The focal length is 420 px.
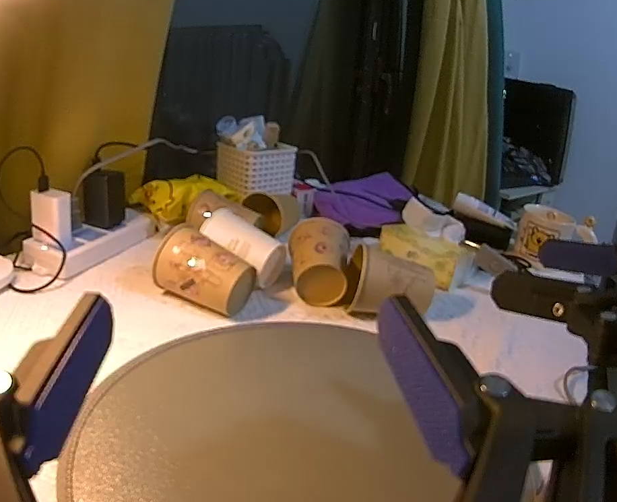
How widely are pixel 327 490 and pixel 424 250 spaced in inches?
13.74

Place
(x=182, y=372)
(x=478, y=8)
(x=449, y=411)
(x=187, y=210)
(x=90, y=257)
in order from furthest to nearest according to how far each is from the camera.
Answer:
(x=478, y=8)
(x=187, y=210)
(x=90, y=257)
(x=182, y=372)
(x=449, y=411)

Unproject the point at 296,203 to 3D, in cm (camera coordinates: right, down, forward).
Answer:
(-1.7, -7.0, 60.7)

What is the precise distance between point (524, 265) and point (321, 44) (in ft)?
3.22

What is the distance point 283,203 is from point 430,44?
2.824 ft

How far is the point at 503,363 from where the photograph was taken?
360 millimetres

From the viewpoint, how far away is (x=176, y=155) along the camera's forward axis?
612mm

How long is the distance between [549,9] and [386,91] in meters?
1.37

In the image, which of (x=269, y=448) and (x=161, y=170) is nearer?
(x=269, y=448)

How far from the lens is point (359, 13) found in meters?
1.14

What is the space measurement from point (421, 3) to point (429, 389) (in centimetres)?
129.7

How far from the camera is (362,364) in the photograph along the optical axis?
339 mm

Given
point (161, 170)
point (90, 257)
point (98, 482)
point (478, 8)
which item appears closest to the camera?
point (98, 482)

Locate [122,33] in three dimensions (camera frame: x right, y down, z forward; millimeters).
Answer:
(-213, -253, 398)

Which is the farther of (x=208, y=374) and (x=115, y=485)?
(x=208, y=374)

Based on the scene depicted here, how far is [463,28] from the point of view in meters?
1.11

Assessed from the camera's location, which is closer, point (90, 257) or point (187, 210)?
point (90, 257)

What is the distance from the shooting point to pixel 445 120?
46.26 inches

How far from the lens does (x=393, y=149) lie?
1.26 m

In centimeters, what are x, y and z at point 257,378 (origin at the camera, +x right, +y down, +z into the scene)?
(-3.6, 9.8, 30.5)

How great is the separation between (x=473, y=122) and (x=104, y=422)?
4.182 feet

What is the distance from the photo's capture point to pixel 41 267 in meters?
0.38

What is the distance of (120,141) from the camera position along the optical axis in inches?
18.58
